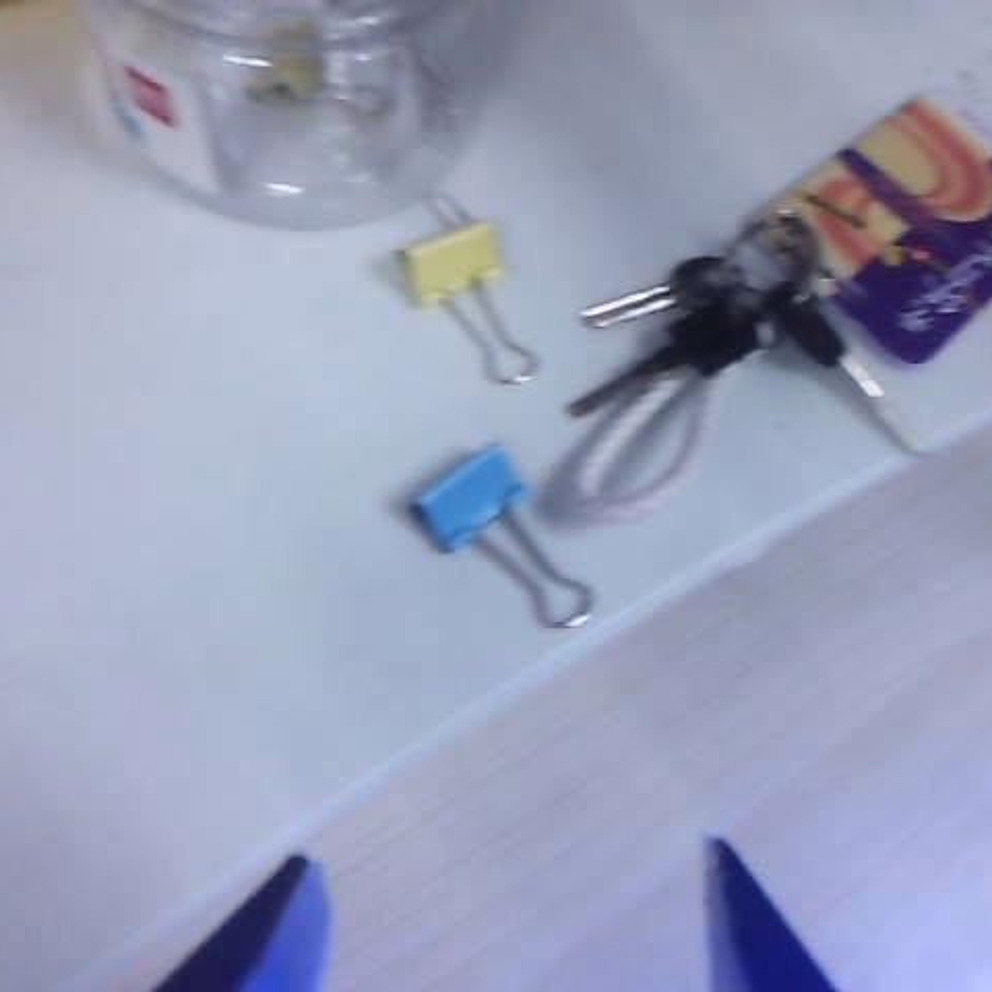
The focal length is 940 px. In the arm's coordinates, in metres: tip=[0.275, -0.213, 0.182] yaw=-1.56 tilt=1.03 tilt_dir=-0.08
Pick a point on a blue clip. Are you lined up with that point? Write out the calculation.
Blue clip: at (478, 494)
Going straight down, the gripper lands at: (459, 970)
Offset right in the image ≈ -0.008 m (measured parallel to the ground, though from here the point appears right of the landing spot)
Offset up in the image ≈ 0.099 m
Image right, in the arm's axes = (cos(yaw), sin(yaw)) = (cos(-1.56), sin(-1.56)) = (0.011, -1.000)
Image up, in the arm's axes = (-sin(yaw), cos(yaw)) = (1.000, 0.011)
Move = offset right × image right + offset up × image up = -0.008 × (0.011, -1.000) + 0.099 × (1.000, 0.011) = (0.099, 0.009) m
Goal = tip + move = (0.275, -0.213) + (0.099, 0.009) = (0.374, -0.204) m
Length of the move = √(0.099² + 0.009²) = 0.099 m
Lined up (within 0.02 m)? 0.099 ≥ 0.02, so no
